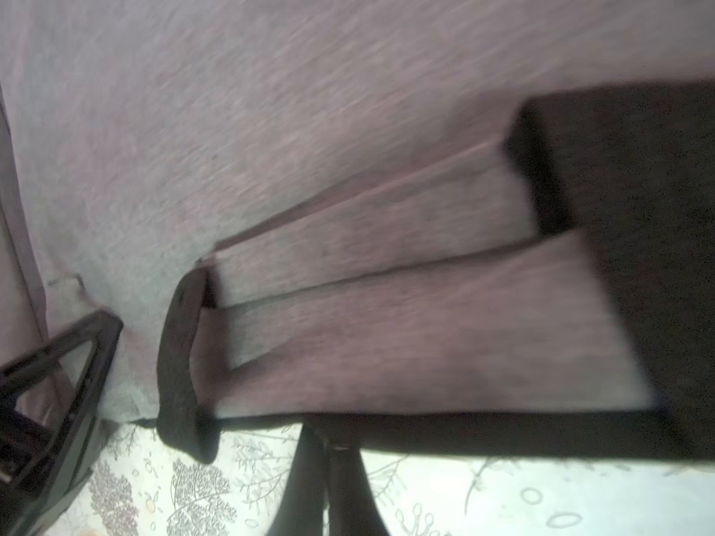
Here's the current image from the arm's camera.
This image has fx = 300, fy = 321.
Of the point at (300, 505) and the point at (254, 133), the camera is farther from the point at (254, 133).
The camera depth at the point at (301, 220) is 9.3 centimetres.
The point at (276, 151) sits 10.0 centimetres from the camera.
The range from the camera to the point at (407, 103) is 8.6 centimetres.
From the lens, the point at (145, 257) is about 12.6 centimetres away.
